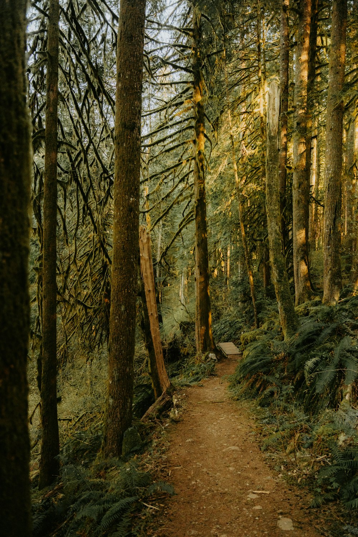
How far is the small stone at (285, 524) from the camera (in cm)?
290.4
